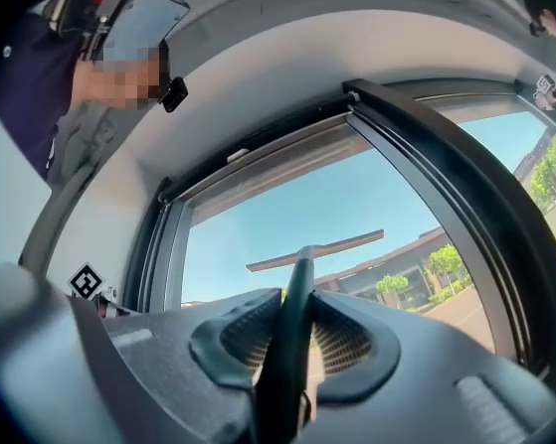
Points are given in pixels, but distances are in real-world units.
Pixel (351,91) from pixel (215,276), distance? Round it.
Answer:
Approx. 69 centimeters.
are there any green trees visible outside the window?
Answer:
Yes, there are green trees outside.
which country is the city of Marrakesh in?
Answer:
Marrakesh is in Morocco.
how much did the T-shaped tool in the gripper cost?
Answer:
Can't tell its price from a photo.
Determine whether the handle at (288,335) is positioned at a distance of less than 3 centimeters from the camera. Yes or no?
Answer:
No.
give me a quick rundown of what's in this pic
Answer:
A wide-angle view of a gripper holding a T-shaped tool with a dark handle in front of a dark-framed window, with blue sky, a building and trees outside and part of a person at the upper left.
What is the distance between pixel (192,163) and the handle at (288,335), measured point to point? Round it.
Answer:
Approx. 71 centimeters.
